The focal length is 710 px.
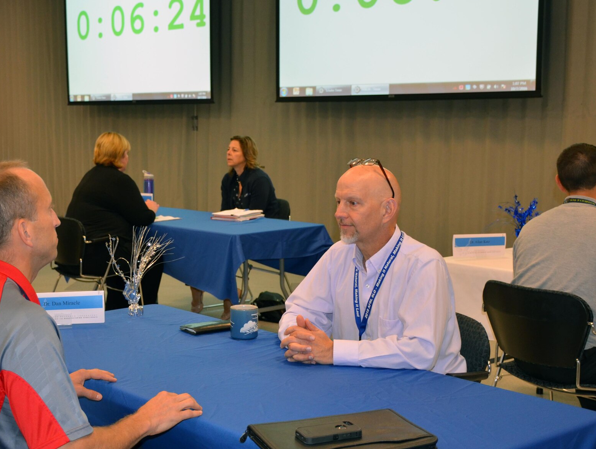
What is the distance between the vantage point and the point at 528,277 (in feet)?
9.19

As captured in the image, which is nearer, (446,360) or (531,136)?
(446,360)

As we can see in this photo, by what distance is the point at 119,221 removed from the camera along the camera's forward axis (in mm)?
4630

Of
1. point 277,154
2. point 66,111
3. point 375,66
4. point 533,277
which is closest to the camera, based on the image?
point 533,277

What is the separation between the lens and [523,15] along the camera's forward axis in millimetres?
4806

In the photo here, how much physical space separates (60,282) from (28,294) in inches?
209

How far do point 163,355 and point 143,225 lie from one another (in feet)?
9.45

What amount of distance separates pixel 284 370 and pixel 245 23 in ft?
18.1

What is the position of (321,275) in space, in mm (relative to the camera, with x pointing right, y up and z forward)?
(76, -164, 2267)

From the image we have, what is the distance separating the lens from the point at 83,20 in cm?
800

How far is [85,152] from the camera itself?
8.59 metres

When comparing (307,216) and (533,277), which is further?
(307,216)

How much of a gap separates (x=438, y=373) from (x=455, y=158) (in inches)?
153

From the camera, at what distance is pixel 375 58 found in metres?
5.61

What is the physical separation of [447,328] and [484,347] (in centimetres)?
19

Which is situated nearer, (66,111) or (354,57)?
(354,57)

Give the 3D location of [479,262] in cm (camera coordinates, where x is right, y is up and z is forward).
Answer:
(95, -20, 376)

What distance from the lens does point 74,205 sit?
4622 mm

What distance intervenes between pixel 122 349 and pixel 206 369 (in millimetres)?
340

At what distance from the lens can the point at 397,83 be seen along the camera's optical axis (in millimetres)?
5529

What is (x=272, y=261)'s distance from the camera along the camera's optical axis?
513cm

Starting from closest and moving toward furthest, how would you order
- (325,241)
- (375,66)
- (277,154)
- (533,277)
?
(533,277), (325,241), (375,66), (277,154)

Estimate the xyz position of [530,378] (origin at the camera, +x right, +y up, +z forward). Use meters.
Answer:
(0.91, -0.60, 2.78)
